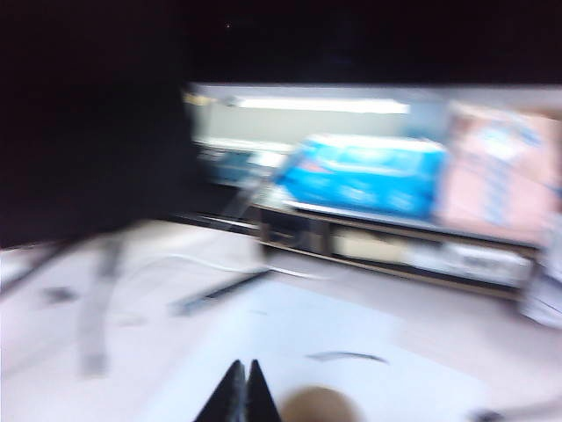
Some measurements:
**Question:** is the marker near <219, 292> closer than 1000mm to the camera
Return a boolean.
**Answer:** true

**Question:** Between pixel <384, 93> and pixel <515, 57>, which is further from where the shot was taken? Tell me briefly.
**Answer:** Pixel <384, 93>, I'd say.

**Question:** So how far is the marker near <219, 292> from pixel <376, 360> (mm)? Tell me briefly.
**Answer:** Close to 235mm.

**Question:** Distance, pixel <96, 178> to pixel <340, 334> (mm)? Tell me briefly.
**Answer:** Estimated: 428mm.

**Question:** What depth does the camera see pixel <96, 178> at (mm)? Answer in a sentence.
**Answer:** That's 614mm.

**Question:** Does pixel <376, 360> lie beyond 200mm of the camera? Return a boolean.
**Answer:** true

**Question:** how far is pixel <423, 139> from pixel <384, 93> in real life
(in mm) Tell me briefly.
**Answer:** Roughly 132mm in a straight line.

